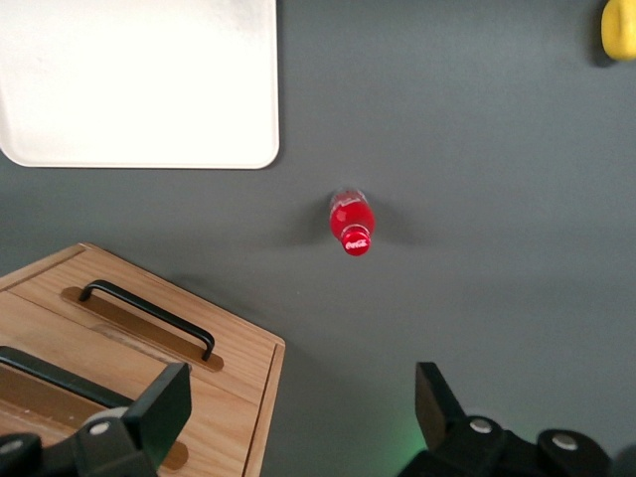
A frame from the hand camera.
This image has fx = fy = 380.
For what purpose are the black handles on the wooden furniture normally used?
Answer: They are normally used for pulling drawers open and pushing them closed.
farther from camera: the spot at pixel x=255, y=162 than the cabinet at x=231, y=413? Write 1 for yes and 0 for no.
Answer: 1
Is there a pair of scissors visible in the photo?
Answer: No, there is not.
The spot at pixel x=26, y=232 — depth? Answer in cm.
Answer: Approximately 55.3 centimetres
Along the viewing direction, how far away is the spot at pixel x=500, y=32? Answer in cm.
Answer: Approximately 48.0 centimetres
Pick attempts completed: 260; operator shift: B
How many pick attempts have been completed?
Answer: A total of 260 pick attempts have been completed.
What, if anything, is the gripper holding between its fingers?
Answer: The gripper is not holding anything between its fingers.
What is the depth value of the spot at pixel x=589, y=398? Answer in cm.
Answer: Approximately 64.8 centimetres
